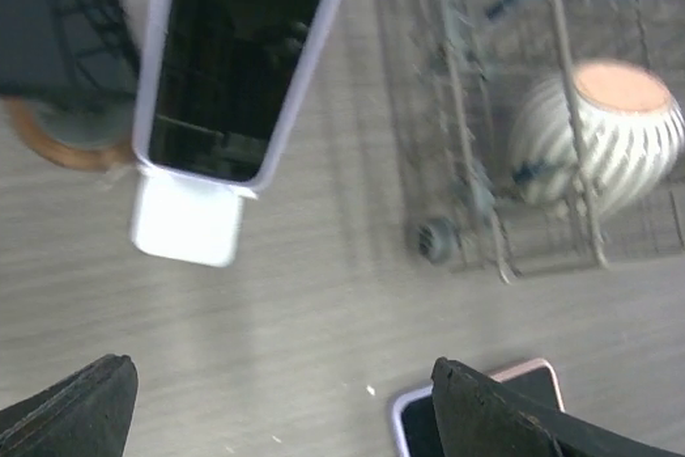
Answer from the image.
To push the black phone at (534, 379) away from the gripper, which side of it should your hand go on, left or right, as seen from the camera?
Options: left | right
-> left
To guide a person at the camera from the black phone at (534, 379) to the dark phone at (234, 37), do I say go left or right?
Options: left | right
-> left
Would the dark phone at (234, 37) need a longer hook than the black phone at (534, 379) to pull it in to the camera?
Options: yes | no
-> no
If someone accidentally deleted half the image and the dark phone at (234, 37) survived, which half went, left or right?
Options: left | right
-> right
